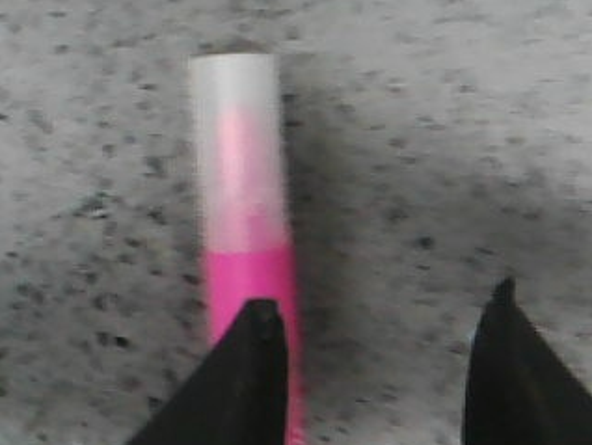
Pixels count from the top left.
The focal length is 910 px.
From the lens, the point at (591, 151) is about one hundred ninety-two millimetres away.
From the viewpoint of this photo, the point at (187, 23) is one hundred seventy-two millimetres away.
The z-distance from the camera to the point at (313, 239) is one hundred eighty-one millimetres.
